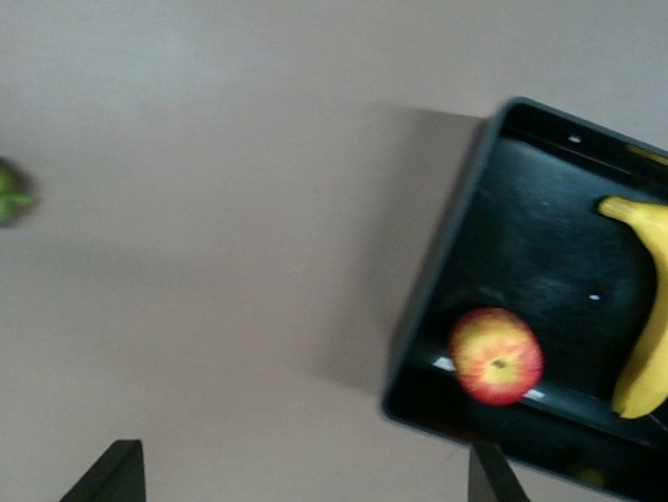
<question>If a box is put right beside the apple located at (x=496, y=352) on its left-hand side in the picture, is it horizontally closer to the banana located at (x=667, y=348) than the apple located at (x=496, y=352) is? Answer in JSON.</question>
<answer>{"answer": "no"}</answer>
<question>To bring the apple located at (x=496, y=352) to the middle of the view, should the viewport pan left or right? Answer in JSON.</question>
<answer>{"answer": "right"}</answer>
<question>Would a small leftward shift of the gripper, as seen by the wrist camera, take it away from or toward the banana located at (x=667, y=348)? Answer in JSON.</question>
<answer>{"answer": "away from"}</answer>
